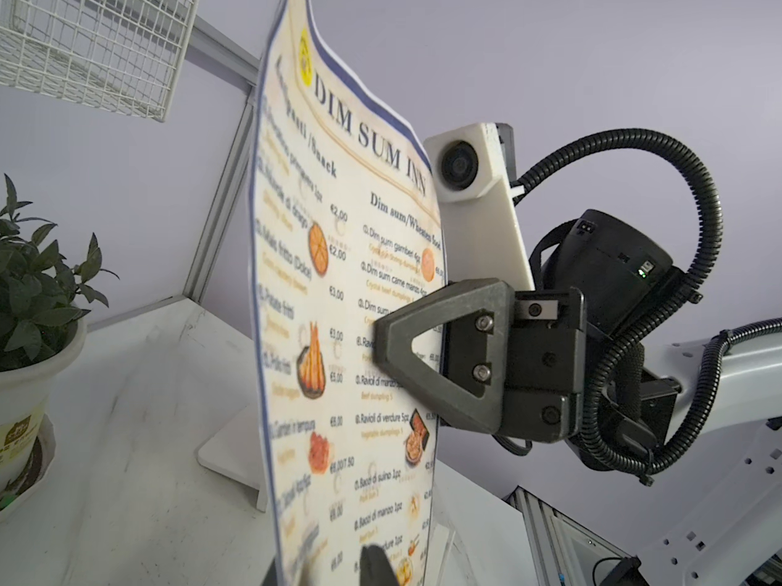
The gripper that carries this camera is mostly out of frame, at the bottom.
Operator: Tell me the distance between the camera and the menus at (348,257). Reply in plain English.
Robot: I'd say 6 inches.
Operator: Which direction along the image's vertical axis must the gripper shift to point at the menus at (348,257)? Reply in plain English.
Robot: Head up to aim at the menus at (348,257).
